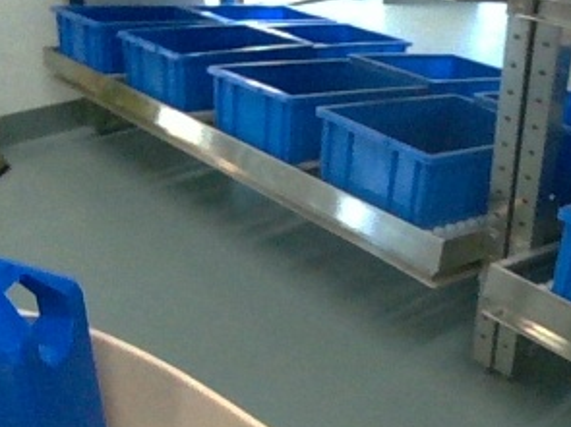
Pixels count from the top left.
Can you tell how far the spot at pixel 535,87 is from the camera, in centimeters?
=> 135.4 centimeters
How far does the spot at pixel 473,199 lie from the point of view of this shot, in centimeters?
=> 161.8 centimeters
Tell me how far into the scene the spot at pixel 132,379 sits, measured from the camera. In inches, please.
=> 10.5 inches
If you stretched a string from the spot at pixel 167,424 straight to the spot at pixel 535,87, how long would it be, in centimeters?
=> 122.8 centimeters
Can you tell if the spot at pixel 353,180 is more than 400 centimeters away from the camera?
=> No
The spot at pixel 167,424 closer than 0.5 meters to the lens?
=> Yes
